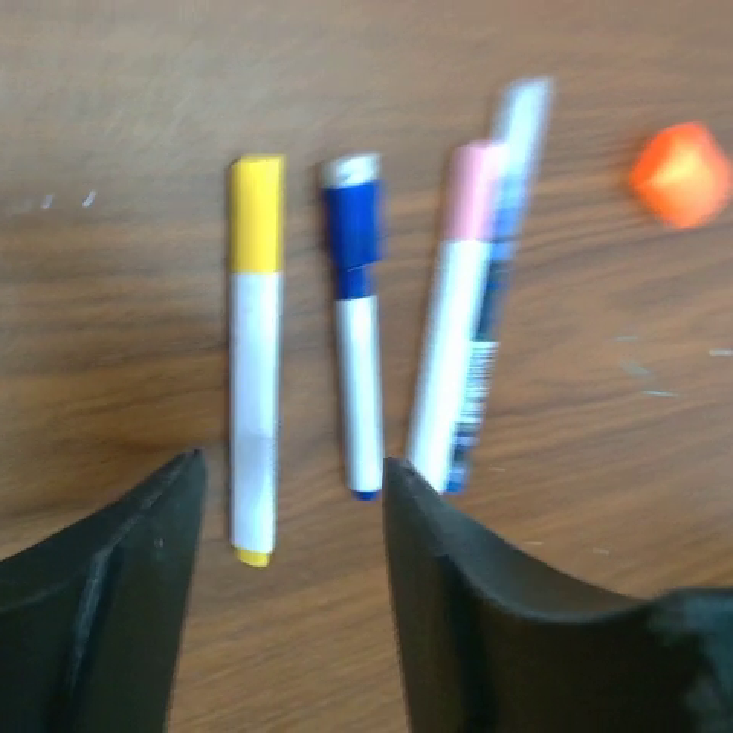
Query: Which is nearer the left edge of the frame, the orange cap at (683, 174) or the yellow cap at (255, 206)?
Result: the yellow cap
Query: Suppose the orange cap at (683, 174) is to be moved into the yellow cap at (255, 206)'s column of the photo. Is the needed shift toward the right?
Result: no
